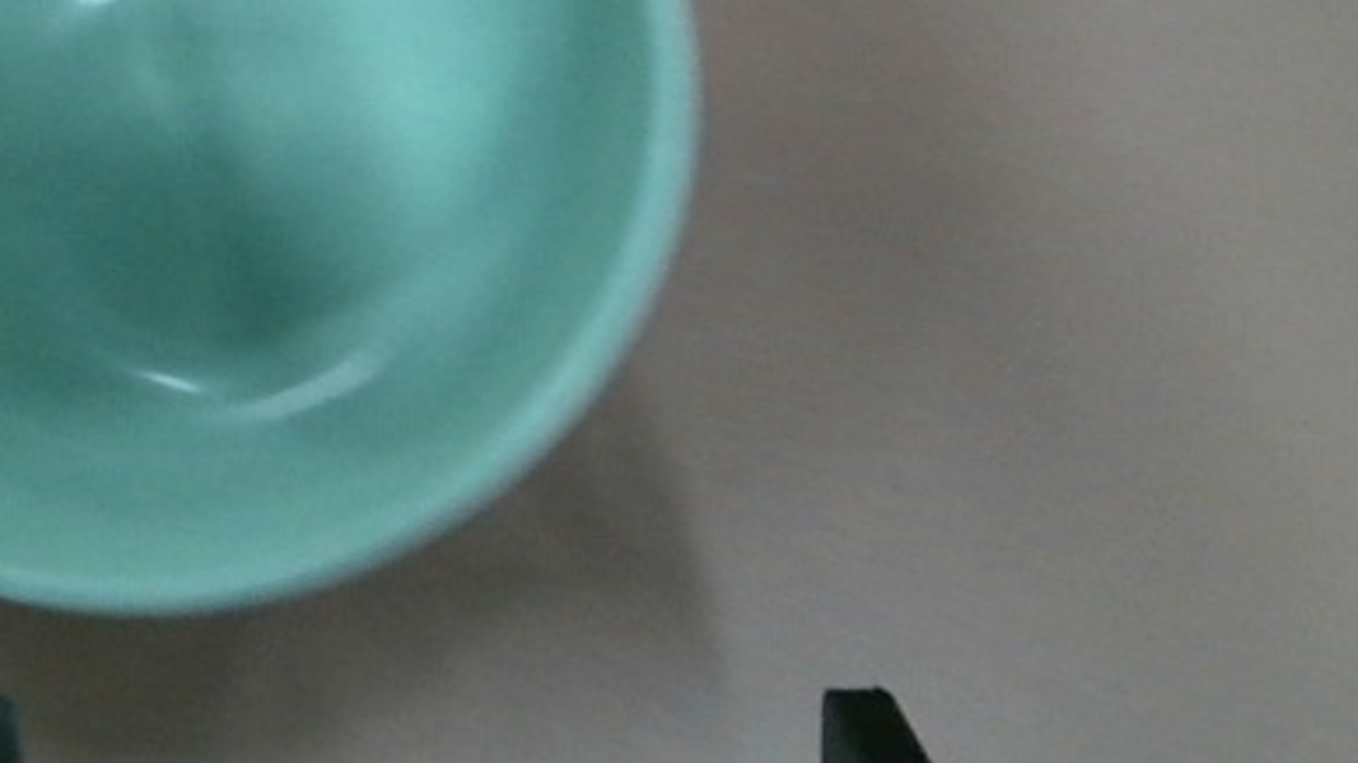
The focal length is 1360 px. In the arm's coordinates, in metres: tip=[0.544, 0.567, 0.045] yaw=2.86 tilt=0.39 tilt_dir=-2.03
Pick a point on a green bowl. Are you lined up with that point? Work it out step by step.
Green bowl: pixel (152, 82)
Spot straight below the gripper: (423, 684)
Gap right in the picture: about -0.044 m
Gap up in the picture: about 0.094 m
Picture right, in the arm's axes = (cos(yaw), sin(yaw)) = (cos(2.86), sin(2.86)) = (-0.961, 0.278)
Picture up, in the arm's axes = (-sin(yaw), cos(yaw)) = (-0.278, -0.961)
Move = gap right * picture right + gap up * picture up = -0.044 * (-0.961, 0.278) + 0.094 * (-0.278, -0.961) = (0.016, -0.103) m
New position = tip + move = (0.544, 0.567) + (0.016, -0.103) = (0.560, 0.464) m
Distance to move = sqrt(0.016^2 + (-0.103)^2) = 0.104 m
Lined up (within 0.02 m)? 0.104 >= 0.02, so no
